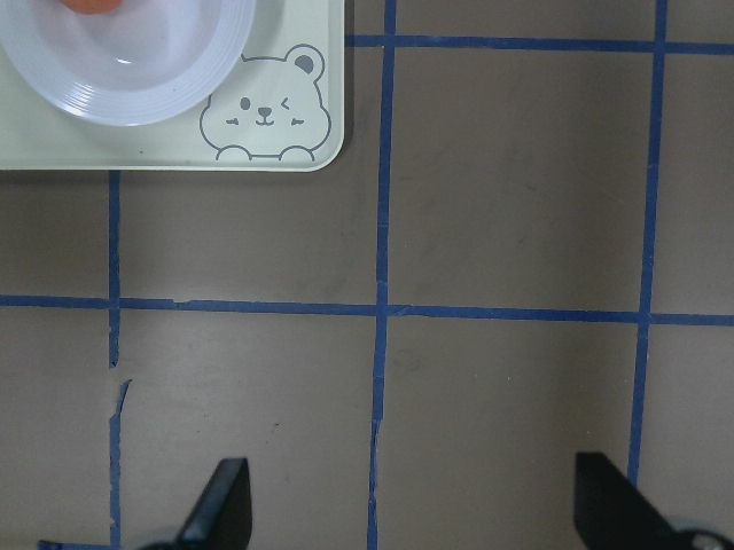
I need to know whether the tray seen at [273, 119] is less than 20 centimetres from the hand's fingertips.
No.
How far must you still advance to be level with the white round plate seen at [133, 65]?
33.2 centimetres.
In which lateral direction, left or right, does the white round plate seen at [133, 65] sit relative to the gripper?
Left.
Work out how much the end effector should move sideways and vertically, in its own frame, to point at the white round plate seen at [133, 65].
Left by 22.0 centimetres, up by 20.7 centimetres.
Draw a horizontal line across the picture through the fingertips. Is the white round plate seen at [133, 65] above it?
Yes.
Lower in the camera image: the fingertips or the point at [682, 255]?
The fingertips.
